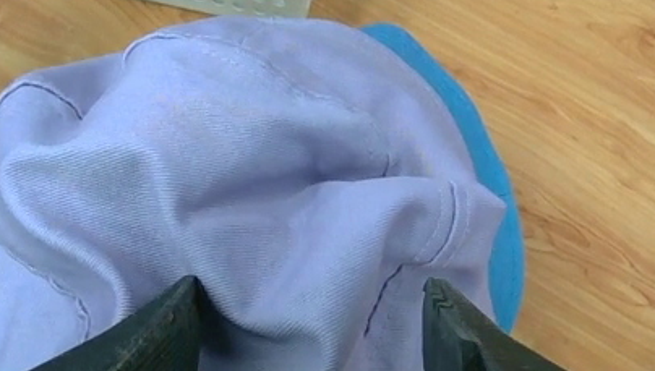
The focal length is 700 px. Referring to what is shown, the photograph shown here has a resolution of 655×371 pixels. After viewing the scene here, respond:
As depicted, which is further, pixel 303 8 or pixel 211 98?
pixel 303 8

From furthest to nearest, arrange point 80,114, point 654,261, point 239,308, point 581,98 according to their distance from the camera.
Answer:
point 581,98
point 654,261
point 80,114
point 239,308

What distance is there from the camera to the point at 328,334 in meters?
0.144

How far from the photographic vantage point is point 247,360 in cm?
14.6

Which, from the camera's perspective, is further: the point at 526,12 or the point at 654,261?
the point at 526,12

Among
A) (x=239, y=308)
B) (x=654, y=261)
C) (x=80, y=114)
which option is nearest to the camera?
(x=239, y=308)

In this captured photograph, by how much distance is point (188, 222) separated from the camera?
145 millimetres

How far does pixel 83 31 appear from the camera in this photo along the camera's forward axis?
50.0cm

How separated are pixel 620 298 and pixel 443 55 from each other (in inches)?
8.09

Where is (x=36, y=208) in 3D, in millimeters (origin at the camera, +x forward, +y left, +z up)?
(146, 61, -5)

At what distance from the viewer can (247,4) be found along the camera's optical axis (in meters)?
0.480

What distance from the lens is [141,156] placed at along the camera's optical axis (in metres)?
0.145

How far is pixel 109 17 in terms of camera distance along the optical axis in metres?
0.505

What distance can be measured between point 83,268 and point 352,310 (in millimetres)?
57

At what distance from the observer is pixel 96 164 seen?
145mm

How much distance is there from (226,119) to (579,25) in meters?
0.431

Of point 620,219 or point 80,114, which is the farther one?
point 620,219

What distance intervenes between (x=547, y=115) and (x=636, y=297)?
13.7 centimetres

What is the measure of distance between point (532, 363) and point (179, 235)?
0.077m

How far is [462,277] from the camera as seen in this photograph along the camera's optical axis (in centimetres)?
19.0

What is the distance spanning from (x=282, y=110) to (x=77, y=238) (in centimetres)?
5.4

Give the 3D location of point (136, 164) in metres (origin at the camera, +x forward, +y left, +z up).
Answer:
(0.145, 0.039, 0.004)

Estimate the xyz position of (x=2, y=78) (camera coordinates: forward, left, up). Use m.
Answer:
(0.483, 0.223, 0.073)
